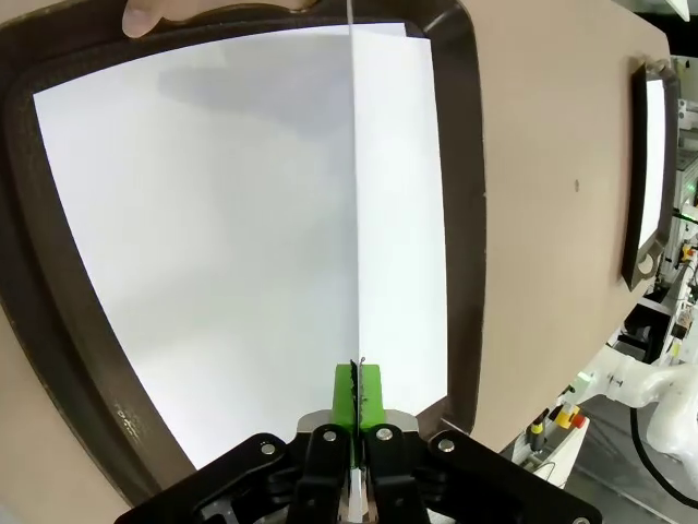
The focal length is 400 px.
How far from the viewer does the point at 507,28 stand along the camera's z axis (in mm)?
264

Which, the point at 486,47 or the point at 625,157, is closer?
the point at 486,47

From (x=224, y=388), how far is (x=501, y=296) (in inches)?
10.39

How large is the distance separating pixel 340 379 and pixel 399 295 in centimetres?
14.7

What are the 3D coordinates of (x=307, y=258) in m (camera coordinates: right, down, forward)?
(-0.022, -0.005, 0.223)

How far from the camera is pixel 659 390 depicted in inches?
26.71

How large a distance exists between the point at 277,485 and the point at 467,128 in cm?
23.4

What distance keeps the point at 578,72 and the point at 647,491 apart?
364.7 centimetres

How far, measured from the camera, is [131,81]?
0.476 feet

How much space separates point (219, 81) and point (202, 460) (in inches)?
8.74

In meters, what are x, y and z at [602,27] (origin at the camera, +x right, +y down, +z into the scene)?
(0.322, -0.300, 0.352)

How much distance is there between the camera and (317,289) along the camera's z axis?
23.4cm

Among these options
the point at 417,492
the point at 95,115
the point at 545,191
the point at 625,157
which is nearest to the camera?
the point at 417,492

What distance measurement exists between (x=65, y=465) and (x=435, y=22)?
0.362 m

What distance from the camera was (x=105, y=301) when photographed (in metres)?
0.167

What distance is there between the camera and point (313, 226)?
22.0cm

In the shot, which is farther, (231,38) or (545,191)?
(545,191)

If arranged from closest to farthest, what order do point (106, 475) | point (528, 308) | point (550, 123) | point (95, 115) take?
1. point (95, 115)
2. point (106, 475)
3. point (550, 123)
4. point (528, 308)

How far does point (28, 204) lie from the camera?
0.134m

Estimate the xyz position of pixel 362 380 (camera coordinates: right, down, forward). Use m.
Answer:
(0.006, 0.038, 0.128)

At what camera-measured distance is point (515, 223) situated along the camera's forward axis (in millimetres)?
337

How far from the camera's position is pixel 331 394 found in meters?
0.265

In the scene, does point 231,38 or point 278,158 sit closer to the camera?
point 231,38
